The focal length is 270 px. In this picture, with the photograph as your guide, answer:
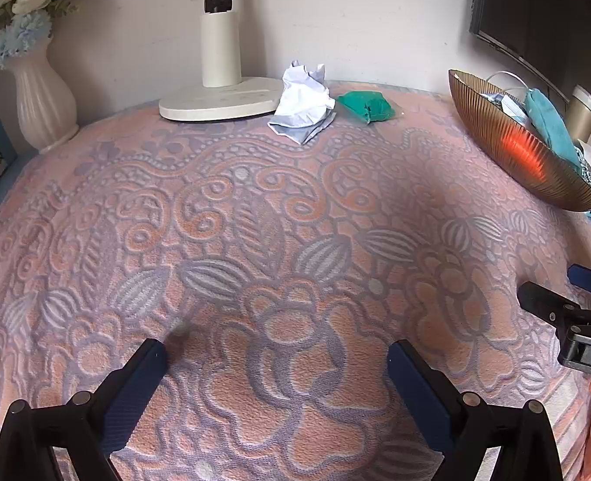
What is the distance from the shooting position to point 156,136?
0.219m

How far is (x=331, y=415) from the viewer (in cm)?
9.3

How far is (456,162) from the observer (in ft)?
0.743

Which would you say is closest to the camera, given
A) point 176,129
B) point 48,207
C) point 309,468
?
point 309,468

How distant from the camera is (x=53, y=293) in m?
0.110

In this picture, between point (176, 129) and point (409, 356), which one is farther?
point (176, 129)

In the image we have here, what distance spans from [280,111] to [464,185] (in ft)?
0.592

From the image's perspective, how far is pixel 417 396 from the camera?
75 millimetres

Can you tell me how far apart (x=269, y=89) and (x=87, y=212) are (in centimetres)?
22.5

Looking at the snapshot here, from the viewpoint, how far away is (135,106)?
0.300 metres

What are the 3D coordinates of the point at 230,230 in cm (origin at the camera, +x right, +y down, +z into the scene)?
(-3.7, -0.6, 15.2)

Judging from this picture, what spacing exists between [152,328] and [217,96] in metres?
0.241

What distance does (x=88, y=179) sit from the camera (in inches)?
6.99

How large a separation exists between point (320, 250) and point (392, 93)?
0.320 m

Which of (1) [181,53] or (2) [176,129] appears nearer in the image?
(2) [176,129]

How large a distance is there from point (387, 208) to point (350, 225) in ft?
0.110

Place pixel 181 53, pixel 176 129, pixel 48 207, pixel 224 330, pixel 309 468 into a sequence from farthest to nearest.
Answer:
1. pixel 181 53
2. pixel 176 129
3. pixel 48 207
4. pixel 224 330
5. pixel 309 468

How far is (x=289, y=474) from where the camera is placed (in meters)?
0.076

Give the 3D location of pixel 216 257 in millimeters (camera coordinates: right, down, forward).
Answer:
(-42, 9, 139)

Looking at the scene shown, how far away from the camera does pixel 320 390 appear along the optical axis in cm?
10.0

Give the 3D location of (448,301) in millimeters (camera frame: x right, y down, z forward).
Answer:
(86, 32, 130)

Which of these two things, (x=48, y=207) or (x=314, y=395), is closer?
(x=314, y=395)

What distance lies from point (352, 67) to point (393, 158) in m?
0.263
